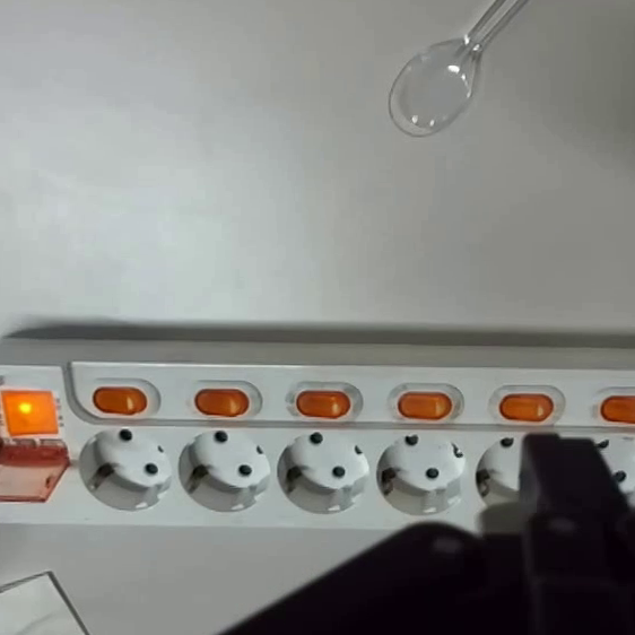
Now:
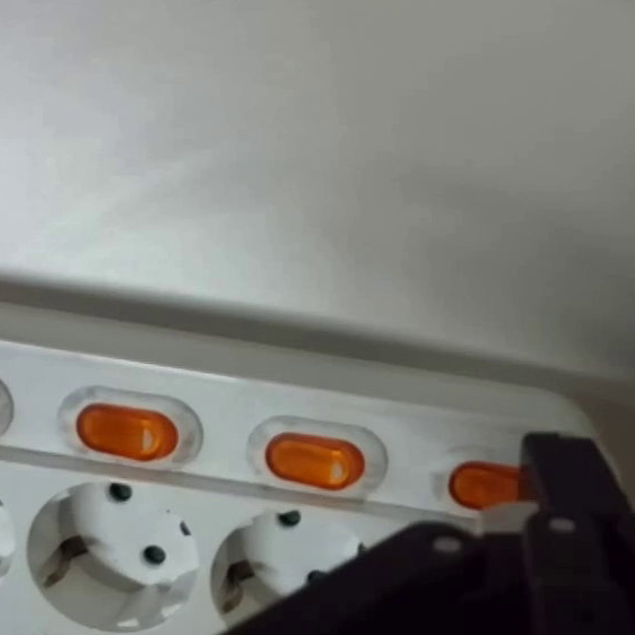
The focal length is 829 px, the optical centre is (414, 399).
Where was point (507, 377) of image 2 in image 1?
[620, 344]
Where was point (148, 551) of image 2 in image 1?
[429, 471]
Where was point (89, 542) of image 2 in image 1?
[396, 470]
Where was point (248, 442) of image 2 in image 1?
[488, 402]
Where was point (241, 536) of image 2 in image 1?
[486, 454]
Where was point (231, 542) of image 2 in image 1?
[482, 458]
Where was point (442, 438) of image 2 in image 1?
[593, 386]
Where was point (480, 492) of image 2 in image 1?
[619, 412]
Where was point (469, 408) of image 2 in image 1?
[607, 367]
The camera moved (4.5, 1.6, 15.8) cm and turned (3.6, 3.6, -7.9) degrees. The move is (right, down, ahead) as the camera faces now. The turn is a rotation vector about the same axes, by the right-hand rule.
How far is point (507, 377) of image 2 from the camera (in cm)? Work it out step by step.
Same point in image 1: (620, 344)
Lens distortion: small
Without the rotation = (620, 344) rotated by (-3.6, -3.6, 7.9) degrees = (567, 421)
Disparity in x = 567 − 507 = 60 px
Pixels from centre = 567 − 414 = 153 px
Depth = (focal length × move right − pixels from centre × move ahead) / disparity = (829 × 4.5 − 153 × 15.8) / 60 = (3730.5 − 2417.4) / 60 = 1313.1 / 60 = 21.9 cm
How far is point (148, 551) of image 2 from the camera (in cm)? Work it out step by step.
Same point in image 1: (429, 471)
Lens distortion: small
Without the rotation = (429, 471) rotated by (-3.6, -3.6, 7.9) degrees = (363, 522)
Disparity in x = 363 − 148 = 215 px
Pixels from centre = 363 − 414 = -51 px
Depth = (focal length × move right − pixels from centre × move ahead) / disparity = (829 × 4.5 − (-51) × 15.8) / 215 = (3730.5 − (-805.8)) / 215 = 4536.3 / 215 = 21.1 cm
